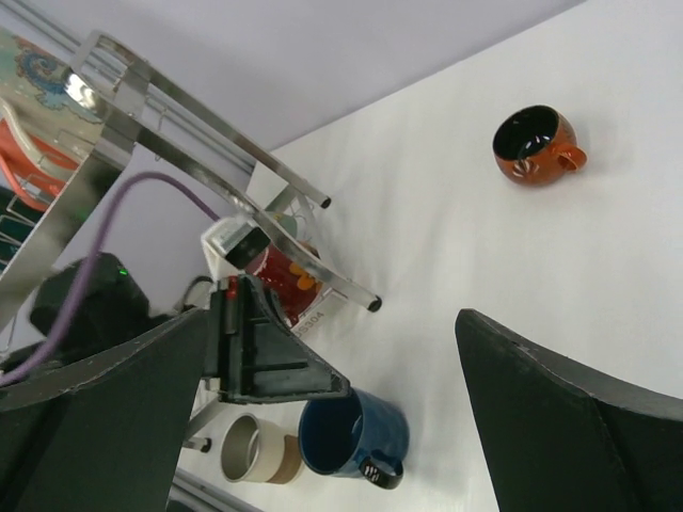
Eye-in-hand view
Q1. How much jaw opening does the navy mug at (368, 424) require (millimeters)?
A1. 80 mm

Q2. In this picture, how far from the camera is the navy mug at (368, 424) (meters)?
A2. 0.396 m

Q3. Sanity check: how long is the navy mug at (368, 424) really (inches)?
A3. 4.5 in

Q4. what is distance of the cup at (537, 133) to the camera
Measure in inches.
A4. 18.7 in

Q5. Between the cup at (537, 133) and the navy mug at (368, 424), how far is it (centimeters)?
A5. 36.9 cm

